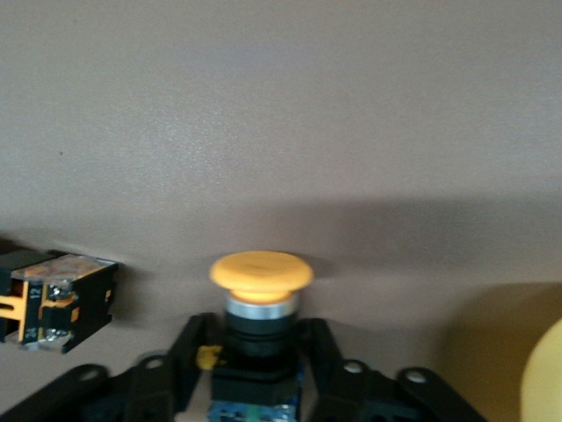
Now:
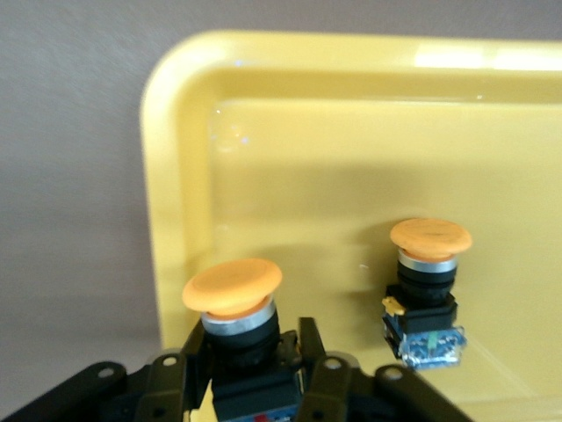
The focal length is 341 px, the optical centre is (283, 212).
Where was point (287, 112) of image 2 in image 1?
out of view
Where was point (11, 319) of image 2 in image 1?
out of view
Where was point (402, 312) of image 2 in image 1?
moved
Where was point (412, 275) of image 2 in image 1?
moved
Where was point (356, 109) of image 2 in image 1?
out of view
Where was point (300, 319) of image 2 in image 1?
on the gripper
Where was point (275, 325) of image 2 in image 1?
moved
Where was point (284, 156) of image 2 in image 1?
out of view
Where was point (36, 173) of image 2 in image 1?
hidden
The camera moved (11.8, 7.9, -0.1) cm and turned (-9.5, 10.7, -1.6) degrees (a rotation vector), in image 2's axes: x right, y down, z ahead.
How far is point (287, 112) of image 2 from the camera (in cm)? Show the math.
Match in image 1: out of view, so can't triangulate
Depth by eye ≈ 17.3 cm
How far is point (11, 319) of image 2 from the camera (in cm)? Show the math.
Match in image 1: out of view, so can't triangulate
Depth by eye ≈ 18.8 cm
